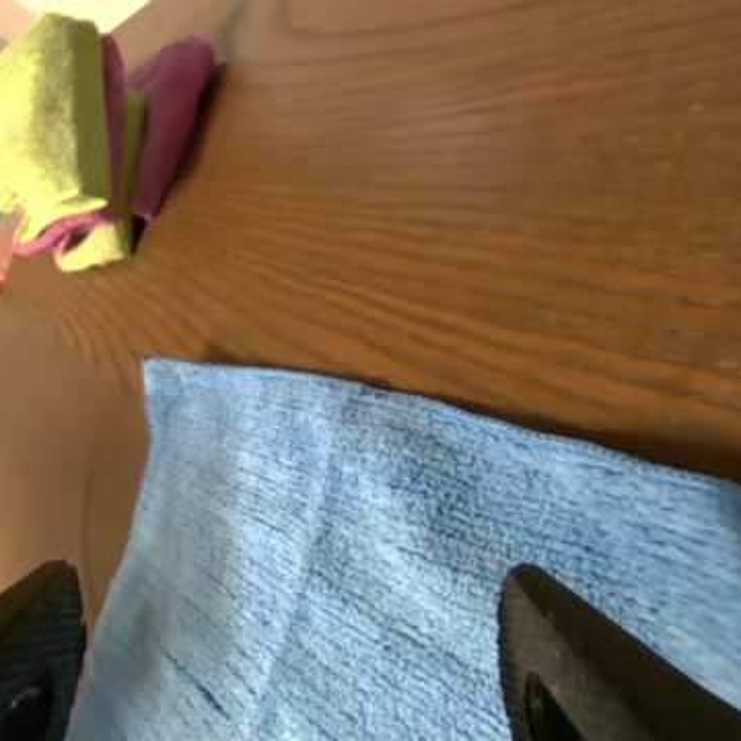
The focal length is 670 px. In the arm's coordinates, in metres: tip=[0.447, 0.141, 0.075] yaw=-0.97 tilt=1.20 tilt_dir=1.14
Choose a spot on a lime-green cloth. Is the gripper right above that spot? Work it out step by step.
Lime-green cloth: pixel (29, 103)
Going straight down, the gripper lands at: (600, 651)
Gap right in the picture ≈ -0.236 m
Gap up in the picture ≈ 0.317 m
Picture right, in the arm's axes = (cos(yaw), sin(yaw)) = (cos(-0.97), sin(-0.97)) = (0.565, -0.825)
Picture up, in the arm's axes = (-sin(yaw), cos(yaw)) = (0.825, 0.565)
Move = gap right * picture right + gap up * picture up = -0.236 * (0.565, -0.825) + 0.317 * (0.825, 0.565) = (0.128, 0.374) m
Goal = tip + move = (0.447, 0.141) + (0.128, 0.374) = (0.575, 0.515) m
Distance to move = sqrt(0.128^2 + 0.374^2) = 0.395 m
Lined up (within 0.02 m)? 0.395 >= 0.02, so no
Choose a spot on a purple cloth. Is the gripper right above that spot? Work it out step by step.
Purple cloth: pixel (171, 79)
Going straight down, the gripper lands at: (600, 651)
Gap right in the picture ≈ -0.203 m
Gap up in the picture ≈ 0.363 m
Picture right, in the arm's axes = (cos(yaw), sin(yaw)) = (cos(-0.97), sin(-0.97)) = (0.565, -0.825)
Picture up, in the arm's axes = (-sin(yaw), cos(yaw)) = (0.825, 0.565)
Move = gap right * picture right + gap up * picture up = -0.203 * (0.565, -0.825) + 0.363 * (0.825, 0.565) = (0.185, 0.373) m
Goal = tip + move = (0.447, 0.141) + (0.185, 0.373) = (0.632, 0.514) m
Distance to move = sqrt(0.185^2 + 0.373^2) = 0.416 m
Lined up (within 0.02 m)? 0.416 >= 0.02, so no
